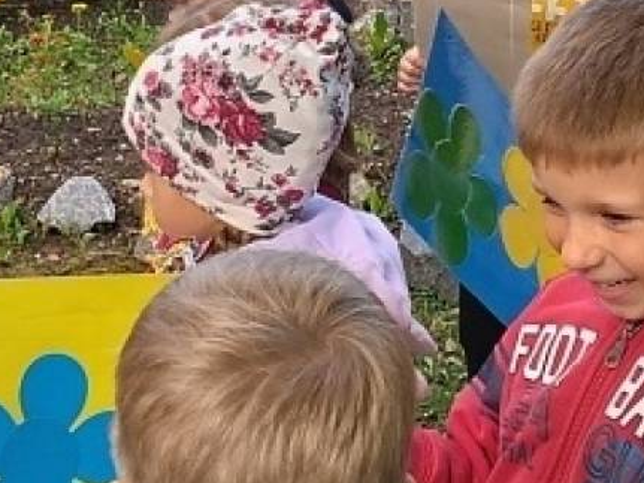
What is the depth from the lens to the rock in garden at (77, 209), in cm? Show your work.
Edge pixels: (38, 213), (116, 213)
Actual size across the line of sight ~ 24.1 cm
Size in the image = 116 - 38 = 78 px
Focal length ~ 1640 px
Distance from the camera = focal length * actual size / size in the image = 1640 * 24.1 / 78 = 506.7 cm
